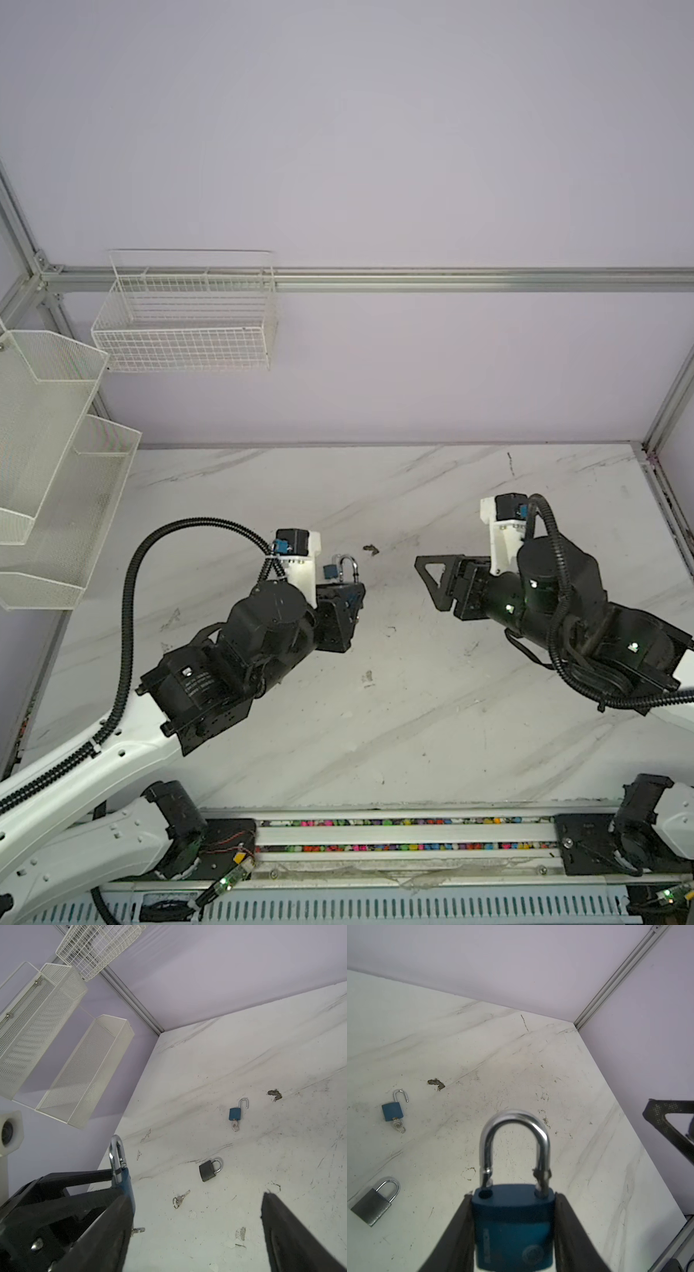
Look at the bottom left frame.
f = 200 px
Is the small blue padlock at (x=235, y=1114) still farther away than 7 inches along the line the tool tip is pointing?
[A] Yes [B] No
[A]
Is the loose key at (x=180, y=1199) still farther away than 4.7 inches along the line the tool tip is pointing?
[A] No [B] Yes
[B]
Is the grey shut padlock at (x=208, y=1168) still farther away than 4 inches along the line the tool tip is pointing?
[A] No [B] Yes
[B]
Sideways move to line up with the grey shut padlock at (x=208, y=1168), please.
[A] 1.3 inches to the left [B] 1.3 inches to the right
[B]
